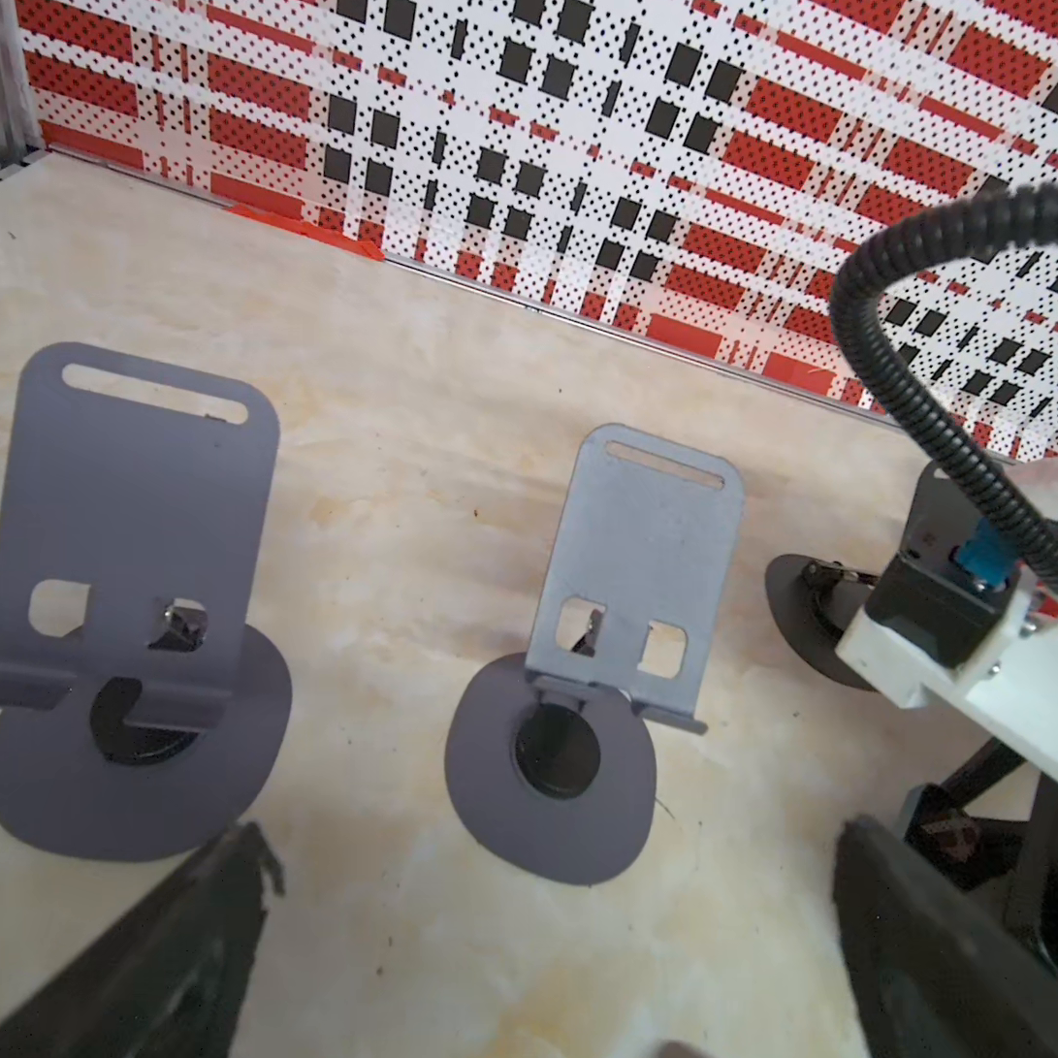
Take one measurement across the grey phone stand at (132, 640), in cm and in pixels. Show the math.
Physical size: about 13.6 cm
Edges: (83, 856), (194, 372)
Apparent size = sqrt((194 - 83)^2 + (856 - 372)^2) = 497 px
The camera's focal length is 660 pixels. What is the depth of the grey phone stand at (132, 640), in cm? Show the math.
Depth = focal length * physical size / apparent size = 660 * 13.6 / 497 = 18.1 cm
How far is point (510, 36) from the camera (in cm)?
44.1
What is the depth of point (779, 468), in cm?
45.4
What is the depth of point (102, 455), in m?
0.163
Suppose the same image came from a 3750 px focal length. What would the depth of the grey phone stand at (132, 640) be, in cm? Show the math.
Depth = focal length * physical size / apparent size = 3750 * 13.6 / 497 = 102.6 cm
